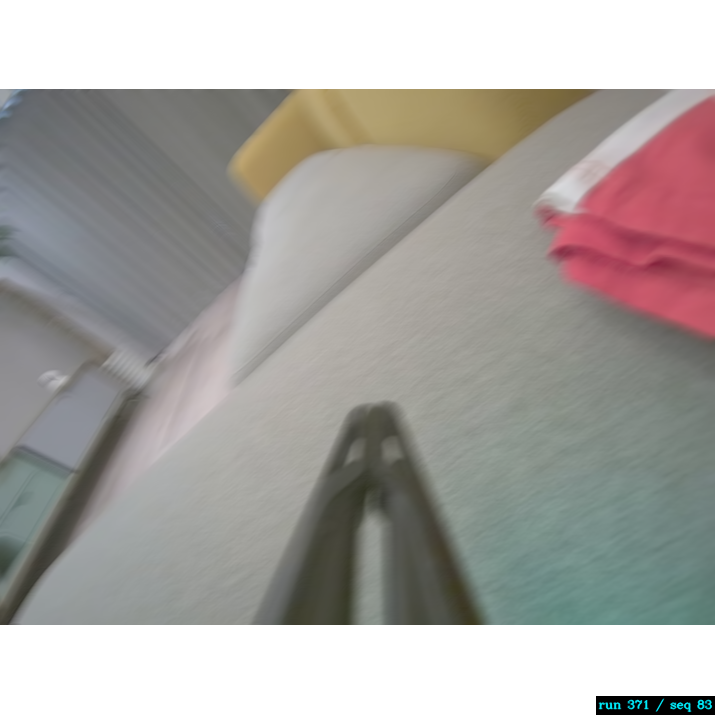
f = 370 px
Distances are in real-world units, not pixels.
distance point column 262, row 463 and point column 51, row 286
4.179 metres

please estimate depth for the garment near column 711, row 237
0.098 metres

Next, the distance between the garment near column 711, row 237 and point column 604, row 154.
0.064 metres

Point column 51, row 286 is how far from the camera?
3.372 metres

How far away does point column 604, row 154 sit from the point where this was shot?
0.143 metres

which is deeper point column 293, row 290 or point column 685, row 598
point column 293, row 290

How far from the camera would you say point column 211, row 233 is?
3.483 metres

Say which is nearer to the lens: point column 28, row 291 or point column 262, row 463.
point column 262, row 463

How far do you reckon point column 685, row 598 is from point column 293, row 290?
0.598 metres

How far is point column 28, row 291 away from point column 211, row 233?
1.553 metres

